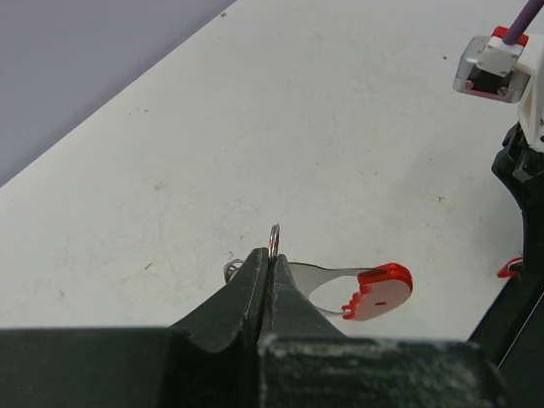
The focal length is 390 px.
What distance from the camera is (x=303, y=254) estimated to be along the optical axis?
1.522ft

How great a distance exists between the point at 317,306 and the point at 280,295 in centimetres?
34.3

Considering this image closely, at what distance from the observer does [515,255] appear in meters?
0.403

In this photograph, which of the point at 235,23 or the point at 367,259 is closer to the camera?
the point at 367,259

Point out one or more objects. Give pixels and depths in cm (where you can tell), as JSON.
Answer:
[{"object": "key", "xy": [509, 266], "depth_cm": 39.2}, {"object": "keyring", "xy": [363, 288]}]

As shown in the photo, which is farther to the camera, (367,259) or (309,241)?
(309,241)

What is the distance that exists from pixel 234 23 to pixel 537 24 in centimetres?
52.4

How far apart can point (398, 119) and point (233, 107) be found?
261 millimetres

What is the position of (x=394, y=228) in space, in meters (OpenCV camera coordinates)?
(0.144, 0.029, 0.454)

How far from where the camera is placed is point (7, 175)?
0.682 m

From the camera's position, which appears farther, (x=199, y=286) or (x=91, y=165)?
(x=91, y=165)

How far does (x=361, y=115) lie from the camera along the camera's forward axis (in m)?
0.566

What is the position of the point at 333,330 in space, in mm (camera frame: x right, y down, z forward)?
(12, 25, 76)

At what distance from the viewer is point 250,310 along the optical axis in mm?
88

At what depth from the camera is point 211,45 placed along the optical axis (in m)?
0.757

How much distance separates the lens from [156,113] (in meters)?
0.683

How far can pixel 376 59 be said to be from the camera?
62.5 centimetres

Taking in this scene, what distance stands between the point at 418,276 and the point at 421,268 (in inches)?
0.40
